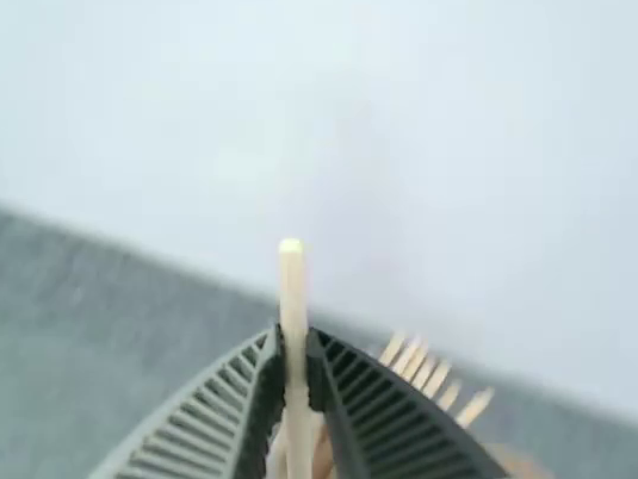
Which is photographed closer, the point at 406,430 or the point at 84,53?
the point at 406,430

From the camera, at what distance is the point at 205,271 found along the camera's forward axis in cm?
49.4

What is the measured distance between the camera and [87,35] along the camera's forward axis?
0.360 m

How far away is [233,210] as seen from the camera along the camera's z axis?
44.5cm

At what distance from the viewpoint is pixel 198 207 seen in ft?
1.467

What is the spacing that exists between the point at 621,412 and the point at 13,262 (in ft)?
2.000

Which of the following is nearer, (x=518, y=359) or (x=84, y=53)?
(x=84, y=53)

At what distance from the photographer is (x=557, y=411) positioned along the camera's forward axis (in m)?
0.567

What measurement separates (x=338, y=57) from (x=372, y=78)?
0.086 feet

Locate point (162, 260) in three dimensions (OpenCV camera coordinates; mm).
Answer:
(-142, 19, 492)

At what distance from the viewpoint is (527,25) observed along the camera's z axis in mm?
323

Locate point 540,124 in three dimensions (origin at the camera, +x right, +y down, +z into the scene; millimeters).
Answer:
(150, -78, 364)

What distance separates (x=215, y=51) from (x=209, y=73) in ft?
0.052

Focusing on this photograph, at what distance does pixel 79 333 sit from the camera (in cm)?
42.1

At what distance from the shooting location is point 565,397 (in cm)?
56.4

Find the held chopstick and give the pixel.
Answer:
(291, 288)

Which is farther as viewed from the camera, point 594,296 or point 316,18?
point 594,296
